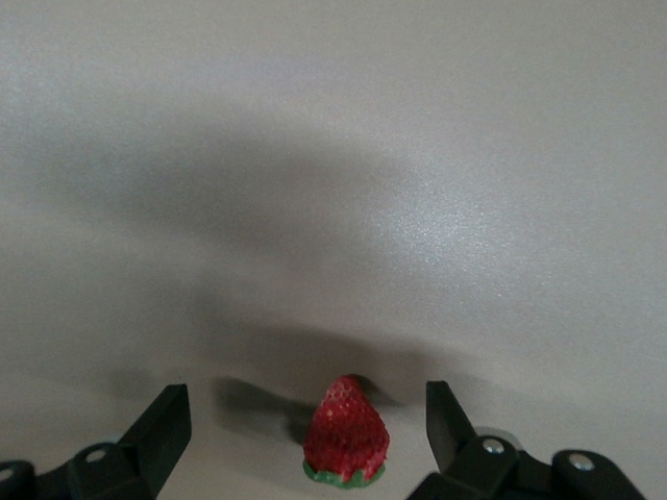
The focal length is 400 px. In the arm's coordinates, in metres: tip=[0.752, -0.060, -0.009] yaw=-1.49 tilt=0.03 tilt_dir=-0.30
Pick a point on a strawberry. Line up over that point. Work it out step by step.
Strawberry: at (346, 445)
Spot straight below the gripper: (309, 398)
Offset right in the image ≈ 0.014 m
Offset up in the image ≈ -0.005 m
Image right, in the arm's axes = (cos(yaw), sin(yaw)) = (cos(-1.49), sin(-1.49)) = (0.081, -0.997)
Image up, in the arm's axes = (-sin(yaw), cos(yaw)) = (0.997, 0.081)
Move = offset right × image right + offset up × image up = 0.014 × (0.081, -0.997) + (-0.005) × (0.997, 0.081) = (-0.004, -0.014) m
Goal = tip + move = (0.752, -0.060) + (-0.004, -0.014) = (0.748, -0.074) m
Distance to move = √((-0.004)² + (-0.014)²) = 0.015 m
Lined up already (within 0.02 m)? 0.015 < 0.02, so yes
